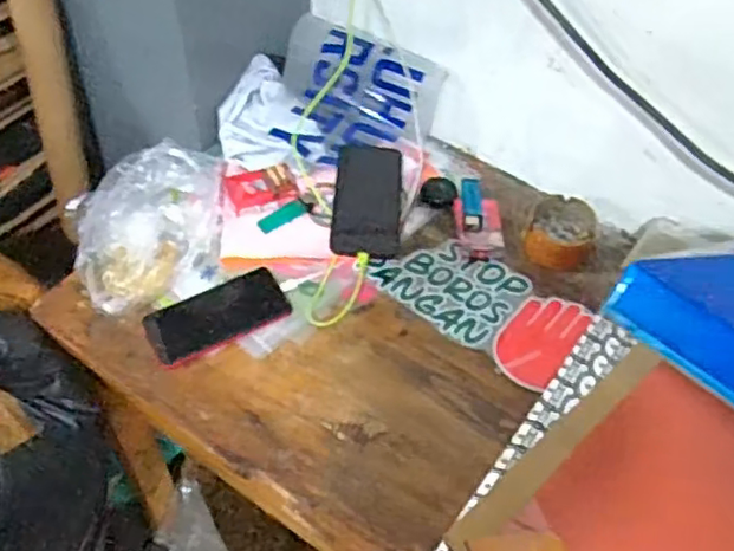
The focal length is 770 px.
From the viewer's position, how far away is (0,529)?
798 mm

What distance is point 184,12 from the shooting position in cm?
94.5

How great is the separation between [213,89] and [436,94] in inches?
11.74

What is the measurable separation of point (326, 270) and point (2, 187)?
2.356ft

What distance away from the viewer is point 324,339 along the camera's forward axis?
839 mm

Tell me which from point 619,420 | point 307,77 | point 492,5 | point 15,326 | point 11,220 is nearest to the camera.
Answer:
point 619,420

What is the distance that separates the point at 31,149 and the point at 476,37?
802 mm

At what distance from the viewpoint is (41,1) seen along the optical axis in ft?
3.439

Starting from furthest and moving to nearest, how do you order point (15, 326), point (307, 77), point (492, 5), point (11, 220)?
point (11, 220) → point (307, 77) → point (492, 5) → point (15, 326)

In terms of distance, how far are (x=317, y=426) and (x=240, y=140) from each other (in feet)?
1.423

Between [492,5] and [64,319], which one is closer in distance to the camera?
[64,319]

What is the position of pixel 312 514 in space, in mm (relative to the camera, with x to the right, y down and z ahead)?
(-51, 223, 716)

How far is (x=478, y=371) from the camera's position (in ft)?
2.707

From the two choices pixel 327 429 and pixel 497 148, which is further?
pixel 497 148

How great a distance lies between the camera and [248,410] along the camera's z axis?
2.552ft

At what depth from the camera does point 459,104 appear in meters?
1.033

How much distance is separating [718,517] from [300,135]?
0.653 meters

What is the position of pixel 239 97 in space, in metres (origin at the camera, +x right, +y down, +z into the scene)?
(-0.173, -0.242, 1.041)

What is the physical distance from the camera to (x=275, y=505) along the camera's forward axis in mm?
721

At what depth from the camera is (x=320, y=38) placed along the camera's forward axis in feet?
3.373

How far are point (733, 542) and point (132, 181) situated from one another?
2.215ft

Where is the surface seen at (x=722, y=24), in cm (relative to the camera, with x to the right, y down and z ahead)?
(34.9, -24.6, 75.1)

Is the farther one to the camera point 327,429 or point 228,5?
point 228,5
